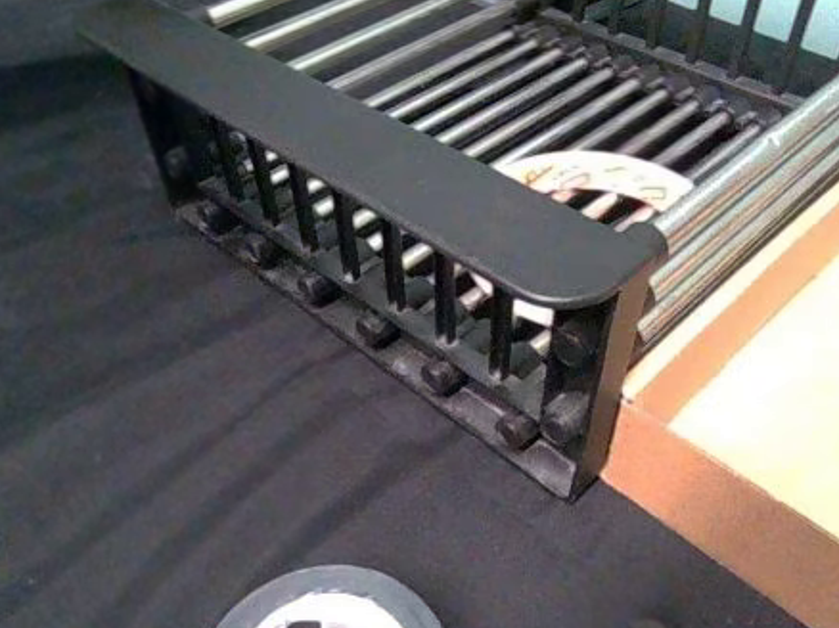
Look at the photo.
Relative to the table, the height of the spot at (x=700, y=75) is 2 cm.
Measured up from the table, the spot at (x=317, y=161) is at 9 cm.
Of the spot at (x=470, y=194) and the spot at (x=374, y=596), the spot at (x=470, y=194) is higher.
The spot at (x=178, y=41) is 9 cm above the table.
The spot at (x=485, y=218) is 9 cm above the table.
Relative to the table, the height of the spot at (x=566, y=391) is 4 cm.
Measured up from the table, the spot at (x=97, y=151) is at 0 cm.
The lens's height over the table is 19 cm.
